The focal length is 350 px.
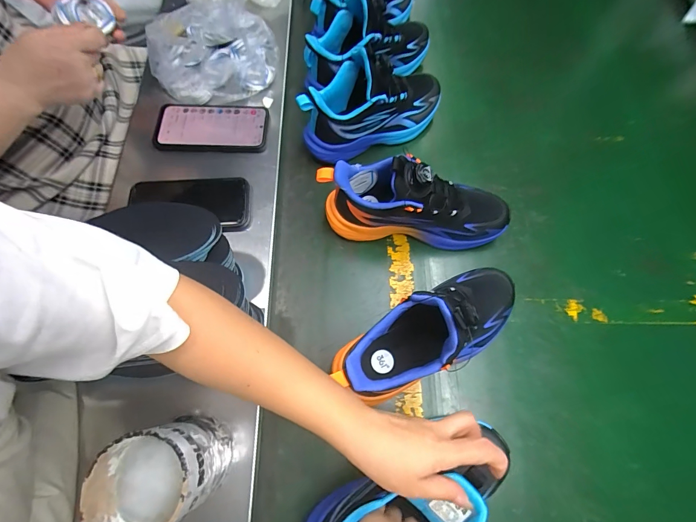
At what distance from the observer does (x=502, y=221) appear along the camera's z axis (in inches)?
18.45

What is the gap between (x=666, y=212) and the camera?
0.55 metres

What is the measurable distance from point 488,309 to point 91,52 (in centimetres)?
56.0

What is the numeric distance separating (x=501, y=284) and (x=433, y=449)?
23.3 cm

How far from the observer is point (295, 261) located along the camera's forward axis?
49.1 cm

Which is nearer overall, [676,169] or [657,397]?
[657,397]

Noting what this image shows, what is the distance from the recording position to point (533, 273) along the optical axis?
0.49m

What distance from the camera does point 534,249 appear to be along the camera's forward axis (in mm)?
506

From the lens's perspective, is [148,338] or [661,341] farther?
[661,341]

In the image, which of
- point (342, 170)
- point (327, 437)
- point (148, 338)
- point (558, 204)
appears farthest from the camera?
point (558, 204)

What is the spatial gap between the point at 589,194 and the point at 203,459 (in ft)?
2.08

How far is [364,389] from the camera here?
1.071ft

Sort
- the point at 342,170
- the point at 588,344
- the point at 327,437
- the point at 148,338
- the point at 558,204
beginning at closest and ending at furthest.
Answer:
the point at 148,338 → the point at 327,437 → the point at 342,170 → the point at 588,344 → the point at 558,204

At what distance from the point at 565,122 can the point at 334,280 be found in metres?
0.49

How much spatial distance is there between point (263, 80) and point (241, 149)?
141mm

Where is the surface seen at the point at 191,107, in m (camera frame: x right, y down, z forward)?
(-0.245, -0.240, 0.540)

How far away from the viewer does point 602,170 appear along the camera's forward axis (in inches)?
22.37

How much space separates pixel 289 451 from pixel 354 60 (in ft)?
1.75

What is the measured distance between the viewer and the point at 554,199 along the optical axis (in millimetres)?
541

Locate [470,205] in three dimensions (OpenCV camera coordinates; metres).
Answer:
(0.163, -0.074, 0.459)

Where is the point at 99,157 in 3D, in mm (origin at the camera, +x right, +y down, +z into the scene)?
(-406, -168, 565)

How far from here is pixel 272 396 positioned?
0.26 meters

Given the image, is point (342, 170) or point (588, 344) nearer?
point (342, 170)
